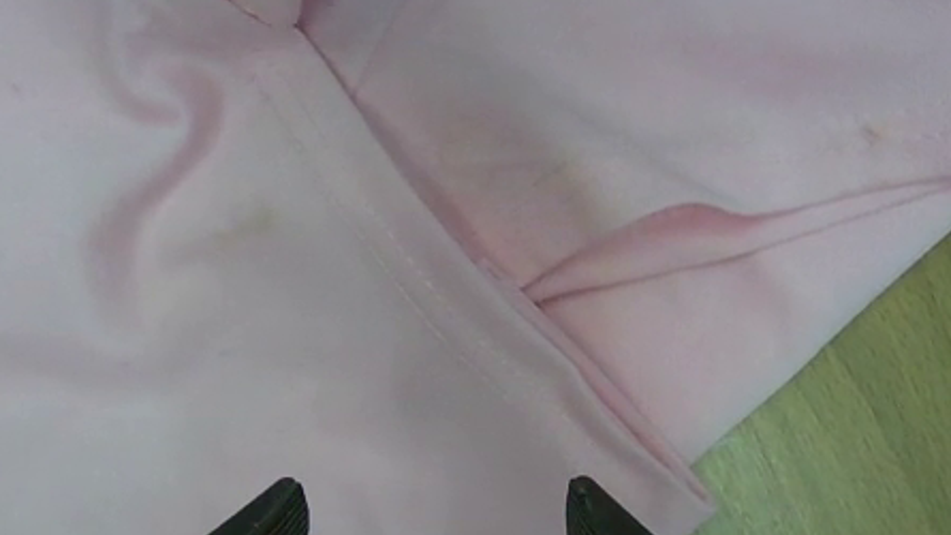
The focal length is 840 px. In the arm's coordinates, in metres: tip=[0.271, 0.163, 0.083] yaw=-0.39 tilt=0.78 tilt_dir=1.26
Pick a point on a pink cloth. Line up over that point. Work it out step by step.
Pink cloth: pixel (114, 274)
Where the gripper would land: (461, 444)
Error right in the picture ≈ -0.093 m
Error up in the picture ≈ 0.045 m
Picture right, in the arm's axes = (cos(yaw), sin(yaw)) = (cos(-0.39), sin(-0.39)) = (0.925, -0.380)
Picture up, in the arm's axes = (-sin(yaw), cos(yaw)) = (0.380, 0.925)
Move = error right × picture right + error up × picture up = -0.093 × (0.925, -0.380) + 0.045 × (0.380, 0.925) = (-0.069, 0.077) m
Goal = tip + move = (0.271, 0.163) + (-0.069, 0.077) = (0.202, 0.240) m
Length of the move = √((-0.069)² + 0.077²) = 0.103 m
Lined up already (within 0.02 m)? 0.103 ≥ 0.02, so no
